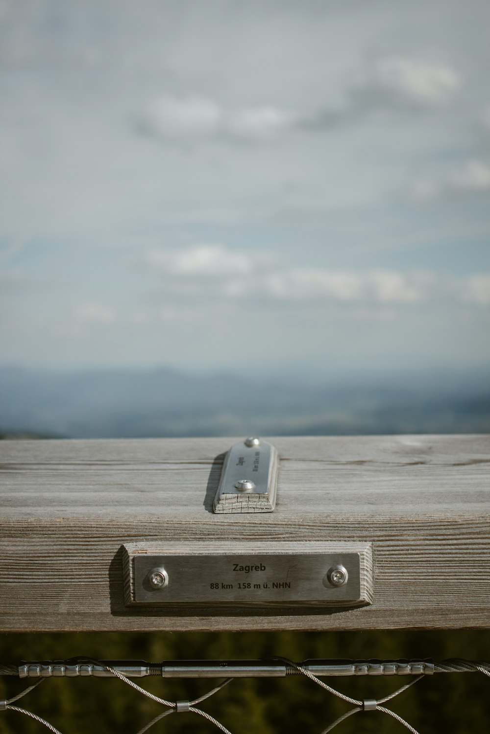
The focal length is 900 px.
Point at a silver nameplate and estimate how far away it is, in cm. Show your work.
Location: (249, 575)
Edge pixels: (128, 580), (368, 575)
Apparent size = √((368 − 128)² + (580 − 575)²) = 240 px
Actual size ≈ 14.0 cm
Depth = focal length × actual size / apparent size = 900 × 14.0 / 240 = 52.5 cm
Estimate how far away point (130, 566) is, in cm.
52.9
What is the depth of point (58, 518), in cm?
54.2
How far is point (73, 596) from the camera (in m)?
0.542
